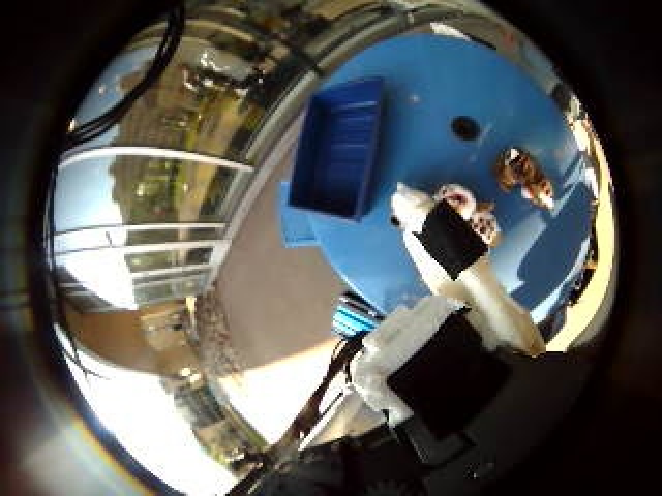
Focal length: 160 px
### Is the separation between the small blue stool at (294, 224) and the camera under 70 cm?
No.

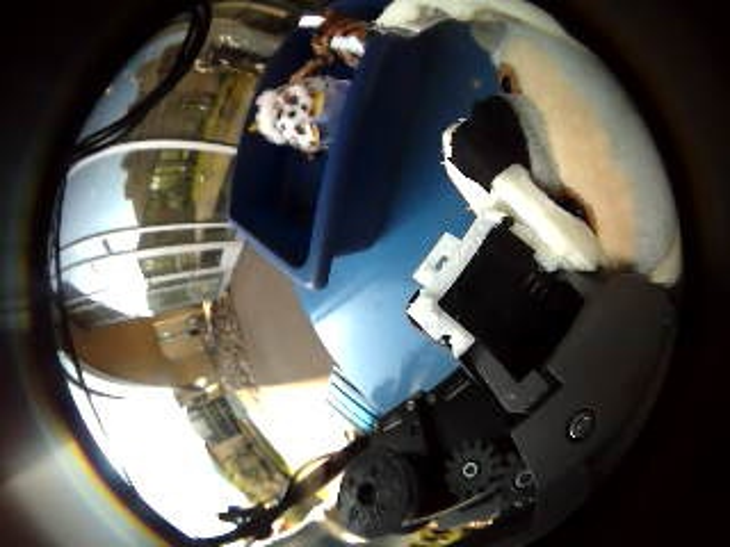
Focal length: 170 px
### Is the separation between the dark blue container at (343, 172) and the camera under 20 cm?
Yes.

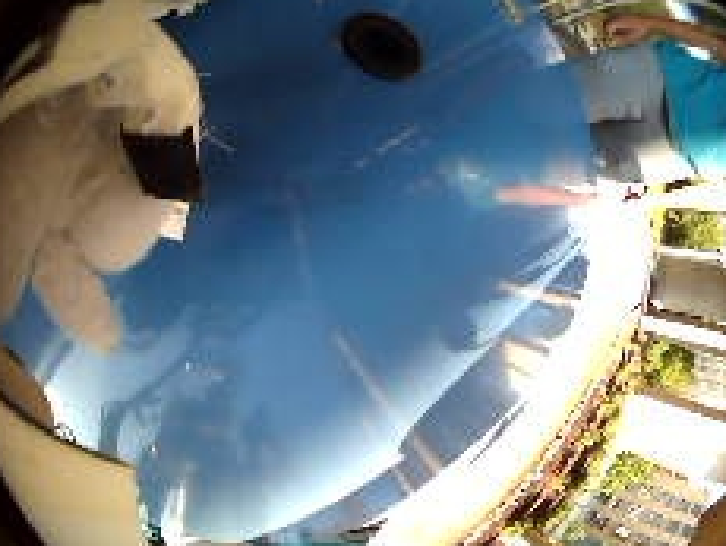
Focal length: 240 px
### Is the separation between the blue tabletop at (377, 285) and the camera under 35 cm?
Yes.

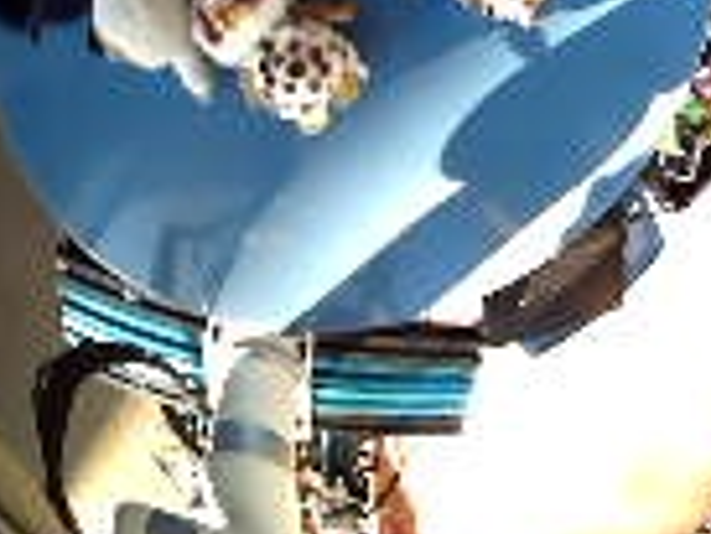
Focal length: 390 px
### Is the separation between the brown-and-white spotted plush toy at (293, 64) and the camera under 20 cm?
No.

